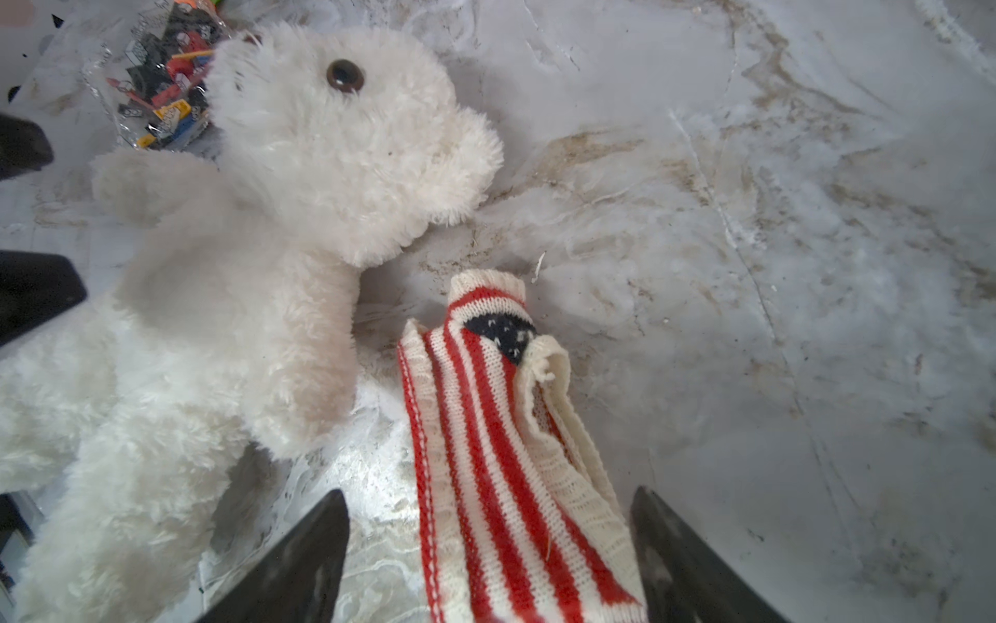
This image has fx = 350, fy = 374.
Counting pixel columns from the left edge, does the teddy bear come after the middle column? Return JSON.
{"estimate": "no"}
In a sideways sweep starting at the far right edge of the camera view, does the gripper line up with the teddy bear before or after its current spot? Return JSON.
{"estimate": "after"}
